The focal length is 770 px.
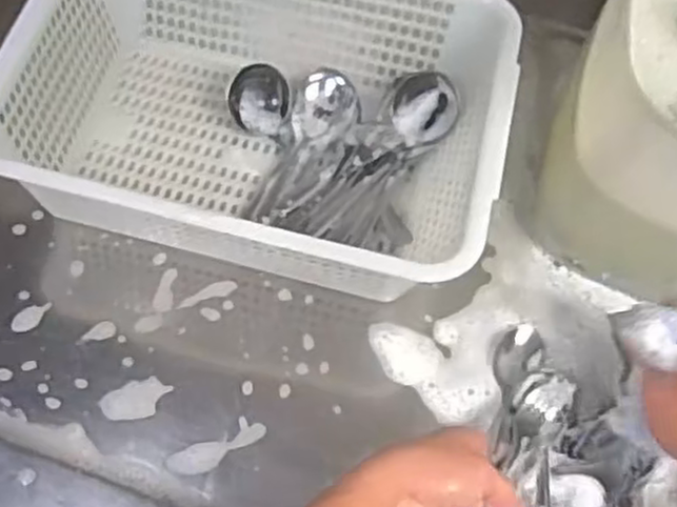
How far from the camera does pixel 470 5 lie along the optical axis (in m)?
0.70

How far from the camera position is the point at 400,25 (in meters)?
0.72

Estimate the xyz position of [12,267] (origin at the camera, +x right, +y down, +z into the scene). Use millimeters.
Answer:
(-276, 11, 624)

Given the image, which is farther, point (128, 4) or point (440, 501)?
point (128, 4)

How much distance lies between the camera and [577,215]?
0.66 m

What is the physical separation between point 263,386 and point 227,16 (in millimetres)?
357

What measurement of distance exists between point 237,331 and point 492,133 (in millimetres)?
248

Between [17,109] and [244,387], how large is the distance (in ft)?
0.94

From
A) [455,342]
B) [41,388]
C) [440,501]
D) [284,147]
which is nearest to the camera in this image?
[440,501]

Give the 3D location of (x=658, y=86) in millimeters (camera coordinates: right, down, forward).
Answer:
(244, -126, 658)

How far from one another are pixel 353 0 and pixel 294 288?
0.872 feet

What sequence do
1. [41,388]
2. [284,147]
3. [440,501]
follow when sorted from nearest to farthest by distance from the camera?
[440,501]
[41,388]
[284,147]

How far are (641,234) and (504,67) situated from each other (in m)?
0.17

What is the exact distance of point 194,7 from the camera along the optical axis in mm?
735

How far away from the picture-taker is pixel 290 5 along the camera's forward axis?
72.7 cm

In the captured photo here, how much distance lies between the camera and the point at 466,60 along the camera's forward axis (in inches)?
28.34

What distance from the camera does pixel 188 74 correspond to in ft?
2.46

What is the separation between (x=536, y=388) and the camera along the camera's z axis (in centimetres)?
59.0

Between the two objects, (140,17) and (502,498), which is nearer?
(502,498)

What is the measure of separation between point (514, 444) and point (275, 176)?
30.9 centimetres

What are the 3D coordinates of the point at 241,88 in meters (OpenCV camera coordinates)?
(-0.090, -0.148, 0.714)

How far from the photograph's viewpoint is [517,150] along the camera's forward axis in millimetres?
756

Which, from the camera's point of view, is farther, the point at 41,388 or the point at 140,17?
the point at 140,17
